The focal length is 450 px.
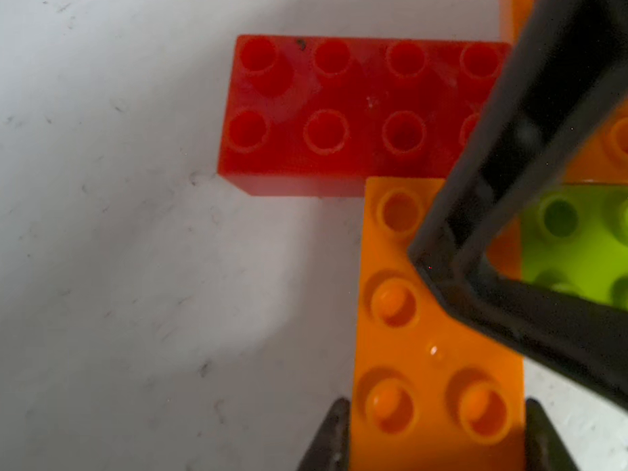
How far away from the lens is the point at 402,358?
0.282 feet

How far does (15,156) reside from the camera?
0.163 m

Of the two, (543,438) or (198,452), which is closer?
(543,438)

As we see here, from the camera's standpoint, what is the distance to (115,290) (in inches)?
5.88

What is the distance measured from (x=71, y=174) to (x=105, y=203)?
0.014m

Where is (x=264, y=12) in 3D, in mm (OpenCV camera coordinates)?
(-16, -69, 151)

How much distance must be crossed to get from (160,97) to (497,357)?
125 mm

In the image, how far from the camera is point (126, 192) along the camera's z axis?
6.02 inches

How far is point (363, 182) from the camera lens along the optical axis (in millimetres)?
100

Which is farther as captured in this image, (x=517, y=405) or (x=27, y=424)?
(x=27, y=424)

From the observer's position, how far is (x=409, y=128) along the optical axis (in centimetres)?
9.4

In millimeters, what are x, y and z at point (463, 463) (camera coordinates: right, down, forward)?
(26, 36, 80)

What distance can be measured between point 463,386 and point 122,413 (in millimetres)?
97

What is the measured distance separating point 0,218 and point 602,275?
16.5cm

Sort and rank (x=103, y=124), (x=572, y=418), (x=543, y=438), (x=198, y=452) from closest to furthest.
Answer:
(x=543, y=438) < (x=572, y=418) < (x=198, y=452) < (x=103, y=124)

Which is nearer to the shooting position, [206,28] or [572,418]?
[572,418]

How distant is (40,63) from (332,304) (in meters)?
0.120

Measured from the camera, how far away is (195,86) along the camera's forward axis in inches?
6.03

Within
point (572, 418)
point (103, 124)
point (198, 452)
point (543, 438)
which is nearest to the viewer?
point (543, 438)

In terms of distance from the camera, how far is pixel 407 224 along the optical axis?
0.090 metres

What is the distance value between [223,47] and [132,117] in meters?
0.034

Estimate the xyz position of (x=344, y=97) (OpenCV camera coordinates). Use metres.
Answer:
(0.007, -0.028, 0.098)

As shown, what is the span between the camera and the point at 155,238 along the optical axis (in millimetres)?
149
